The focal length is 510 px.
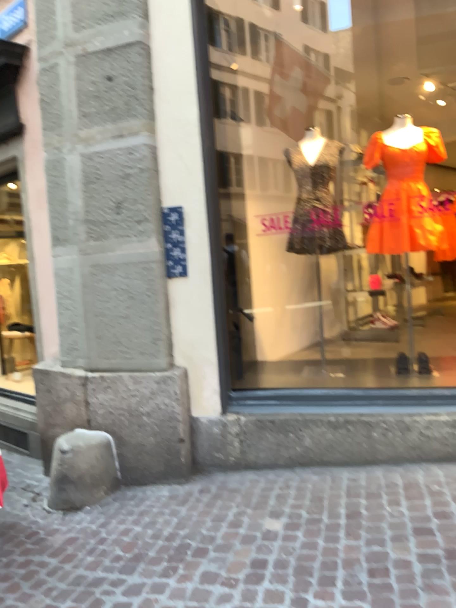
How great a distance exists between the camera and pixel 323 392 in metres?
3.25

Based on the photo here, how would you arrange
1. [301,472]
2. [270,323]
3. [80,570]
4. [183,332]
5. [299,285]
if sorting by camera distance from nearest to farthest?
[80,570]
[301,472]
[183,332]
[270,323]
[299,285]

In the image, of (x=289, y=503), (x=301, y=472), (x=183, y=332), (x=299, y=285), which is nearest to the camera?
(x=289, y=503)

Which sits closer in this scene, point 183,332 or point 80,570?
point 80,570

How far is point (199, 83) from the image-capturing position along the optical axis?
319 centimetres

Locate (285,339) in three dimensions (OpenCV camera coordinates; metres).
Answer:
(0.52, 0.35, 4.70)

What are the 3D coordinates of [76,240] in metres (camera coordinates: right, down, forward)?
(-1.01, -0.41, 3.37)

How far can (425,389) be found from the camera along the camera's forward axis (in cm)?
312

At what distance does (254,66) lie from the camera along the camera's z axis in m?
4.26

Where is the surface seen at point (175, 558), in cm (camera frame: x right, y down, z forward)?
(-25, 120, 239)

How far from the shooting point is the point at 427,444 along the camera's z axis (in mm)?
3027

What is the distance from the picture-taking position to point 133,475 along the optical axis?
132 inches

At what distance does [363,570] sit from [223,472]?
1279mm

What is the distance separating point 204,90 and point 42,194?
57.3 inches

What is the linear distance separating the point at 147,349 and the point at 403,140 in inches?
85.2

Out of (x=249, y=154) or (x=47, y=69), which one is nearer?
(x=47, y=69)

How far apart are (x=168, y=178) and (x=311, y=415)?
1744 mm

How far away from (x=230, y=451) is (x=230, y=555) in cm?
98

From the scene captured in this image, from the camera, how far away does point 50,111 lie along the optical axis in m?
3.37

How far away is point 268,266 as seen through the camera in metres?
4.48

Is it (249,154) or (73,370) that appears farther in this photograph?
(249,154)

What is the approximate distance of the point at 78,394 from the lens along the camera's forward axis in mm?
3457

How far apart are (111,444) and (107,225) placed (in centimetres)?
141
